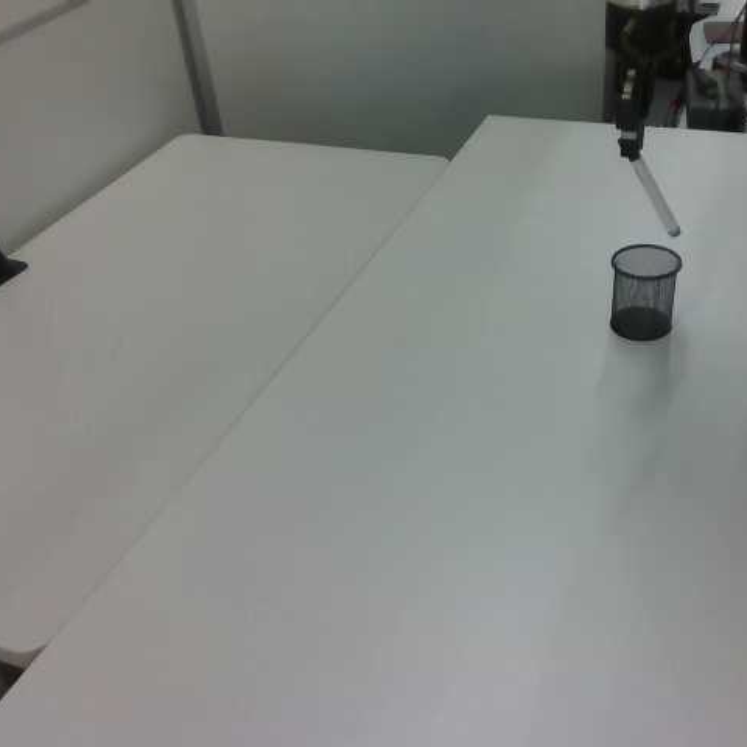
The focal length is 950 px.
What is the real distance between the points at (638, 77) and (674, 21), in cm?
6.8
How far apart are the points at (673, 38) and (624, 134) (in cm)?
11.9
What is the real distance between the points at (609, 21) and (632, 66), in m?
0.054
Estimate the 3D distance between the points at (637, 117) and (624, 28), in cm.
9.5
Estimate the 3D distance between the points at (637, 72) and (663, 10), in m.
0.068
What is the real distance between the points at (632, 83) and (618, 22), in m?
0.065
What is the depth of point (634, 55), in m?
1.024
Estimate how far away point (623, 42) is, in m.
1.022
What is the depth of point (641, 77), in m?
1.038
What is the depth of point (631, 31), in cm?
101.1
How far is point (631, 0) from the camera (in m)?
0.985
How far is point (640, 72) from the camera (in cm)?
103.3
